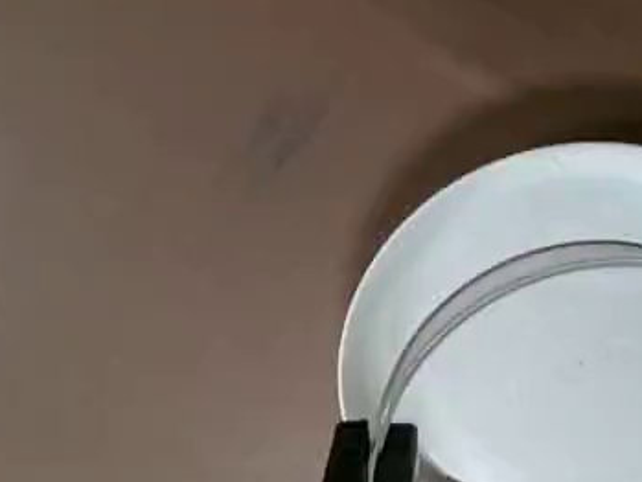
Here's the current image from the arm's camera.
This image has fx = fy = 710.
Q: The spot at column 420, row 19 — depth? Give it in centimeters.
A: It's roughly 24.7 cm from the lens.
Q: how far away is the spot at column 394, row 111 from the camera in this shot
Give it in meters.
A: Maybe 0.259 m.
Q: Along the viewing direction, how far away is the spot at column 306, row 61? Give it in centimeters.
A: The spot at column 306, row 61 sits about 25.8 cm away.
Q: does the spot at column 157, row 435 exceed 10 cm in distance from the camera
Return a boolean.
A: true
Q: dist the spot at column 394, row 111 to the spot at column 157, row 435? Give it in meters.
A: Roughly 0.169 m in a straight line.
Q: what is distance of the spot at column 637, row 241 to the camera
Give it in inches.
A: I'd say 10.1 in.
